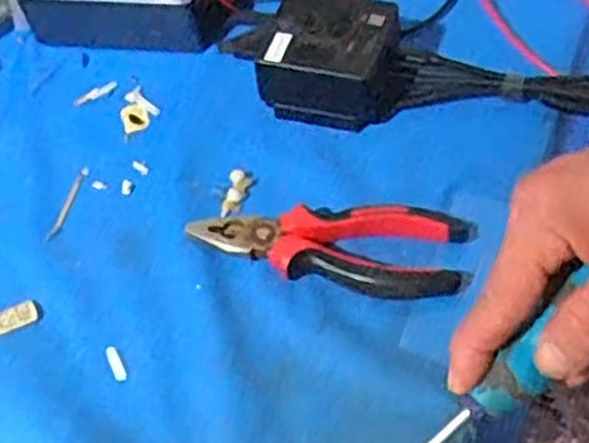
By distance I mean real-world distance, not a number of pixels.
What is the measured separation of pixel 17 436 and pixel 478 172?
0.988 feet

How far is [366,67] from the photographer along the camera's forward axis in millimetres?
525

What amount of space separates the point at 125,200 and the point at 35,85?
13.2cm

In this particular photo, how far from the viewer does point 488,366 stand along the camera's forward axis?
0.32 metres

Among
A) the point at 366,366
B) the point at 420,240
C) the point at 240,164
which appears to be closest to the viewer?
the point at 366,366

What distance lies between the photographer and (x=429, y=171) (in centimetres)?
51.4

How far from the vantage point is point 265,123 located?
55.1 centimetres

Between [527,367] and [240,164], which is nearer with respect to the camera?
[527,367]

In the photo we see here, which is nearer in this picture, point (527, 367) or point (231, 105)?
point (527, 367)

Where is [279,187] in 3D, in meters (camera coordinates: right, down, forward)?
(-0.009, -0.021, 0.521)

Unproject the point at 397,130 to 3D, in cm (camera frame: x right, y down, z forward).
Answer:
(6.6, -5.8, 53.2)

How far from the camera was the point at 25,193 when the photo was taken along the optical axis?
54.4 cm

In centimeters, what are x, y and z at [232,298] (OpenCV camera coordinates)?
(-3.4, 4.4, 47.5)

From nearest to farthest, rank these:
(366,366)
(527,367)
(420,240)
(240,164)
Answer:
1. (527,367)
2. (366,366)
3. (420,240)
4. (240,164)

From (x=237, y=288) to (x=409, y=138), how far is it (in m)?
0.15

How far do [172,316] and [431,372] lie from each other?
14.9cm

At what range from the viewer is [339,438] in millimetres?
411

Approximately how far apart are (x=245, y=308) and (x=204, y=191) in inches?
3.50

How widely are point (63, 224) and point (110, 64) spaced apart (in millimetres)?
133

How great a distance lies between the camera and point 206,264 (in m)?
0.49

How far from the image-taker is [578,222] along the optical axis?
29.0 cm

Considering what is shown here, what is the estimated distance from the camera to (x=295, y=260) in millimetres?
471
